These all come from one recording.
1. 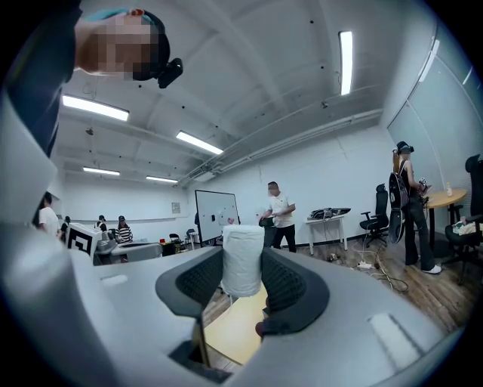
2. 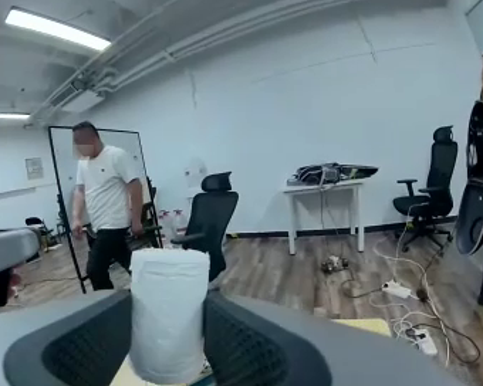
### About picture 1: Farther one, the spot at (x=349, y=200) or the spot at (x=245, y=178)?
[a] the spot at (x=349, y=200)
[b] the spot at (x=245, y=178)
b

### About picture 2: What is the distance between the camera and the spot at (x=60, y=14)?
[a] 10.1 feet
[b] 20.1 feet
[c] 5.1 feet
c

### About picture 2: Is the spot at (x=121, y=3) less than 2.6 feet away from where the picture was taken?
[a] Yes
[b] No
b

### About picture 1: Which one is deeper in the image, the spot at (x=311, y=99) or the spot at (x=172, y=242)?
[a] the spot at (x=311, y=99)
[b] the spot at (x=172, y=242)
b

